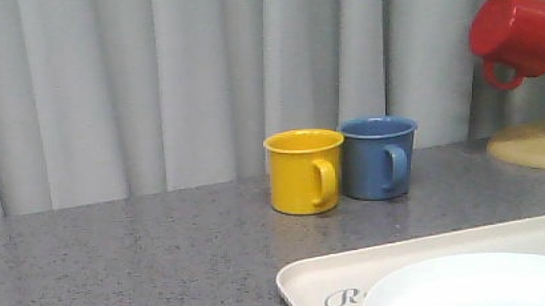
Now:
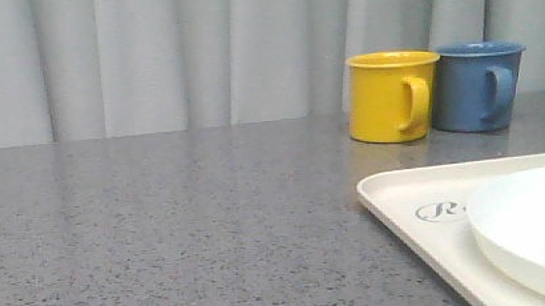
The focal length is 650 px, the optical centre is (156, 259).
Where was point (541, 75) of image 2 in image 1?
[437, 132]
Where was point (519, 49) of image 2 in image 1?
[411, 129]
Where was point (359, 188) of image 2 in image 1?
[277, 279]
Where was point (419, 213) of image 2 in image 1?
[327, 302]
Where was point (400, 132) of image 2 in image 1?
[315, 206]
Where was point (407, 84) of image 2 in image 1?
[316, 167]
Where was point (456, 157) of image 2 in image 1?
[362, 231]
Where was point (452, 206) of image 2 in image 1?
[355, 294]
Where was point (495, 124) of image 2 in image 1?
[395, 192]
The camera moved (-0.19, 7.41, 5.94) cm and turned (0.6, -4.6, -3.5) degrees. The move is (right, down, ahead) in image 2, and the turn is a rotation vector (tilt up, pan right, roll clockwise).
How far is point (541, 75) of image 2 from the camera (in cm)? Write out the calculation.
Match in image 1: (437, 132)
Lens distortion: small
Corrected for the turn = (437, 132) rotated by (-0.6, 4.6, 3.5) degrees = (508, 154)
Parallax in y = 154 - 75 = 79 px
Pixels from centre = 154 - 259 = -105 px
Depth = (focal length · move down - pixels from centre · move ahead) / parallax = (650 · 7.41 - (-105) · 5.94) / 79 = (4816.5 - (-623.7)) / 79 = 5440.2 / 79 = 68.9 cm
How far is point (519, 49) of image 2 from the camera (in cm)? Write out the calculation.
Match in image 1: (411, 129)
Lens distortion: small
Corrected for the turn = (411, 129) rotated by (-0.6, 4.6, 3.5) degrees = (480, 149)
Parallax in y = 149 - 49 = 100 px
Pixels from centre = 149 - 259 = -110 px
Depth = (focal length · move down - pixels from centre · move ahead) / parallax = (650 · 7.41 - (-110) · 5.94) / 100 = (4816.5 - (-653.4)) / 100 = 5469.9 / 100 = 54.7 cm
